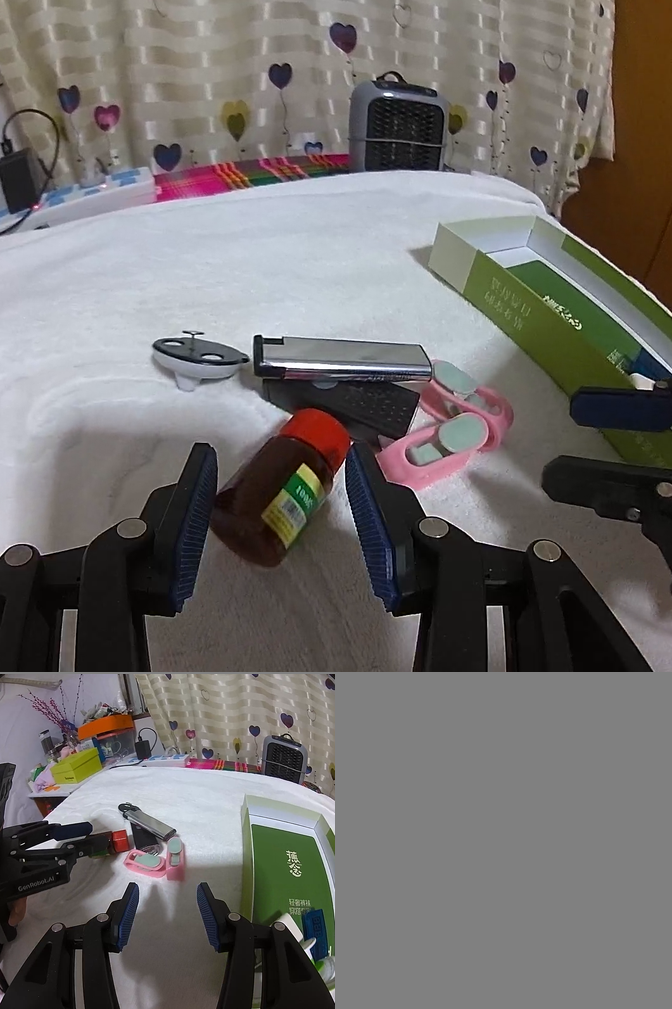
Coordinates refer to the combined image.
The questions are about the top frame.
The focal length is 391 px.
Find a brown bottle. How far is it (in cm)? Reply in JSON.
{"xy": [280, 496], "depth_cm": 11.4}
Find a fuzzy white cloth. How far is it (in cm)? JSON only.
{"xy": [27, 404], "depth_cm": 17.0}
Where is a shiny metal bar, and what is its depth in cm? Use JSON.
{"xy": [340, 358], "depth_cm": 15.9}
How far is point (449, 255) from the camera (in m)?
0.24
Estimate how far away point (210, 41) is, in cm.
47.0
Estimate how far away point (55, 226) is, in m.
0.32
